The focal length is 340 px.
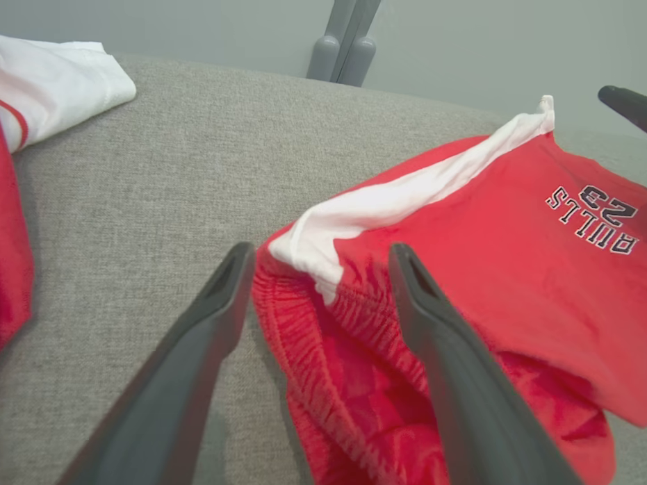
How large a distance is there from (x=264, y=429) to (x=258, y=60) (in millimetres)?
540

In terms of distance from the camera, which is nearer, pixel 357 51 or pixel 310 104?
pixel 310 104

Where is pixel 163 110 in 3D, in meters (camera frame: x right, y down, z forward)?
(-0.094, -0.078, 0.193)

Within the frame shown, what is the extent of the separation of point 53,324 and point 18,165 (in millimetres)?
83

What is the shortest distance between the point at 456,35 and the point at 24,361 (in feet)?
2.18

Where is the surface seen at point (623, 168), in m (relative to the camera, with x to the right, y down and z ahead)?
(0.294, -0.073, 0.330)

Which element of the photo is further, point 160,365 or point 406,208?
point 406,208

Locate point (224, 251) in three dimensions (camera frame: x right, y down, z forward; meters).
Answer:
(-0.046, 0.004, 0.156)

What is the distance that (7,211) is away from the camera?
0.12 meters

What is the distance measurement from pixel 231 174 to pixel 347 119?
10.2 cm

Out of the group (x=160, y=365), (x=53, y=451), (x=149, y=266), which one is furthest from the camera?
(x=149, y=266)

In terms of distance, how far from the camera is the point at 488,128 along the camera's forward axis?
29.2cm

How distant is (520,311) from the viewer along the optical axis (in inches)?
6.33

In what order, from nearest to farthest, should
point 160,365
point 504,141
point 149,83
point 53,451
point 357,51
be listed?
point 160,365, point 53,451, point 149,83, point 504,141, point 357,51

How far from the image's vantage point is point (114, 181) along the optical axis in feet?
0.52

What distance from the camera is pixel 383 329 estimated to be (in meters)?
0.12

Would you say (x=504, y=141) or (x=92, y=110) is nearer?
(x=92, y=110)

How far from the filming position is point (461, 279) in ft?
0.55

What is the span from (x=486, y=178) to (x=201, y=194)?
0.17m

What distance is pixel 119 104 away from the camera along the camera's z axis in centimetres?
18.7

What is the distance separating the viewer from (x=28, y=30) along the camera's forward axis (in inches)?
16.44

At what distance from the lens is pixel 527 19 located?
0.53 m

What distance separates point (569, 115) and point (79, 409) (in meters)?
0.95
